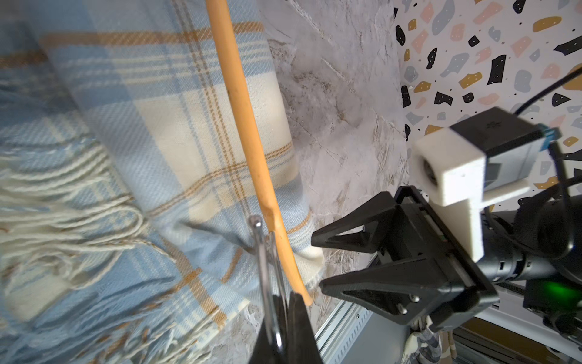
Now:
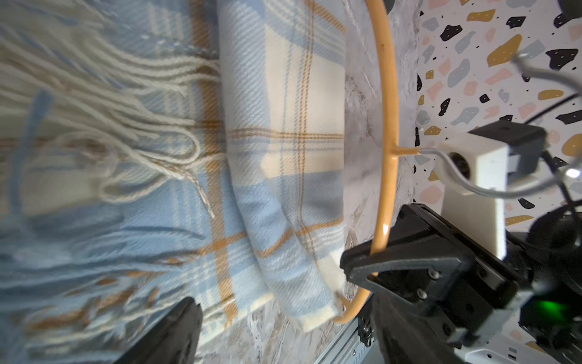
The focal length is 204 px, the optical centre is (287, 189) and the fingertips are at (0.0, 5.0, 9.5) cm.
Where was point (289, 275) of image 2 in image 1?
[252, 285]
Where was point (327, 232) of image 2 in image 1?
[290, 237]
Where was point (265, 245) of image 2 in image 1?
[221, 274]
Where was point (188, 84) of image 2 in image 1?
[110, 167]
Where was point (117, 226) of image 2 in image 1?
[95, 300]
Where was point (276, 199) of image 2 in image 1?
[214, 237]
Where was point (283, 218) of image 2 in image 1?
[230, 244]
